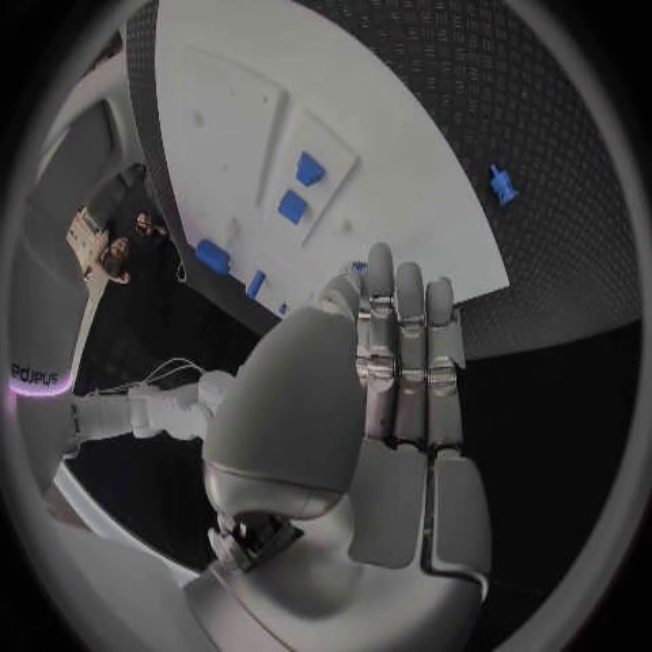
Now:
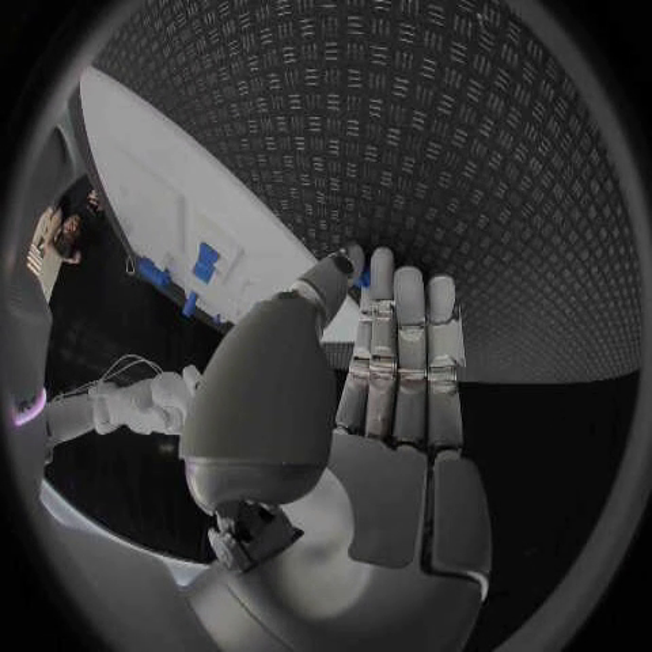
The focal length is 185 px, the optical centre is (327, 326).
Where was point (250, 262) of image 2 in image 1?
[360, 184]
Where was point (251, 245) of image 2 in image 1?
[371, 151]
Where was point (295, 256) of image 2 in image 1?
[428, 157]
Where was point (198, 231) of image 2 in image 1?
[295, 149]
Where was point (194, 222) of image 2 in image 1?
[293, 134]
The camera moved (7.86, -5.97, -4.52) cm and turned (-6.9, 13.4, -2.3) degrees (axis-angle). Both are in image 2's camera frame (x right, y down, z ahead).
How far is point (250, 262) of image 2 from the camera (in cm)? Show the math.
Match in image 1: (360, 184)
Lens distortion: too large to triangulate
Depth: about 17.3 cm
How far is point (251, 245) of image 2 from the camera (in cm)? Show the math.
Match in image 1: (371, 151)
Lens distortion: too large to triangulate
Depth: about 14.9 cm
